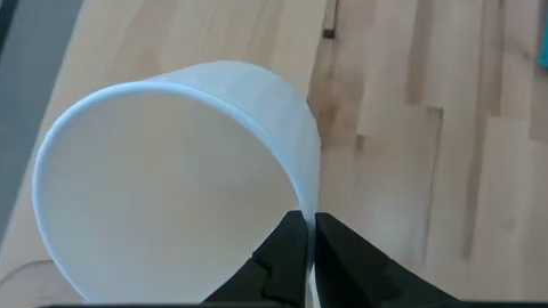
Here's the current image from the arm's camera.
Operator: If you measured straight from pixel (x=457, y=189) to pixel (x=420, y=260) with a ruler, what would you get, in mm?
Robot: 85
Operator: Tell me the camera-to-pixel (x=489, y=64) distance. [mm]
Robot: 416
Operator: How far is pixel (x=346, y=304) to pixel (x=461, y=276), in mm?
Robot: 366
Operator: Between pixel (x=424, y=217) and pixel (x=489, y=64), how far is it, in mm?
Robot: 190
